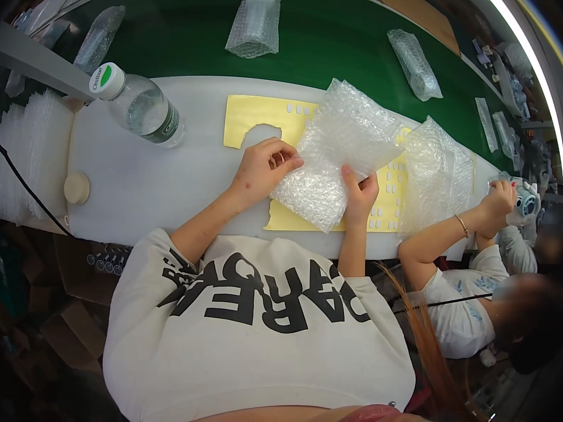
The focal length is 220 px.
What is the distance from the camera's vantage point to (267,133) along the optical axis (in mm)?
359

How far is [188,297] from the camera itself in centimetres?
20.6

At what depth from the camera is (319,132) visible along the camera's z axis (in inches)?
12.03

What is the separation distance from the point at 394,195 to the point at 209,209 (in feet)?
1.215

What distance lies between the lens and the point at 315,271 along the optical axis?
29.4cm

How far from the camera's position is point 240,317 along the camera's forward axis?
0.627ft

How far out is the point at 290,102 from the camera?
0.354 metres

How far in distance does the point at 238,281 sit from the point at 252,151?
6.78 inches

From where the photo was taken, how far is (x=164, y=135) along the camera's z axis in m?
0.248

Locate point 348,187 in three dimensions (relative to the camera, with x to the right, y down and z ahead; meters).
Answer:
(0.110, -0.038, 0.342)

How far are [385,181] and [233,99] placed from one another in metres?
0.336

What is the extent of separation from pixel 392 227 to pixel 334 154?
22.9cm

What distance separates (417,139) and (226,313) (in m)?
0.434

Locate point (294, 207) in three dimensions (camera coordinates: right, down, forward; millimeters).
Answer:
(20, -5, 326)

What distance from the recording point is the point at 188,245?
12.02 inches

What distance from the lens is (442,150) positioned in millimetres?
433

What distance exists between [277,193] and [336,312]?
0.193 m

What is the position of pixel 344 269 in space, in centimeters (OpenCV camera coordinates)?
(12.3, 11.2, 39.8)

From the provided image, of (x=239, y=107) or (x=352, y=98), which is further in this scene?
(x=239, y=107)
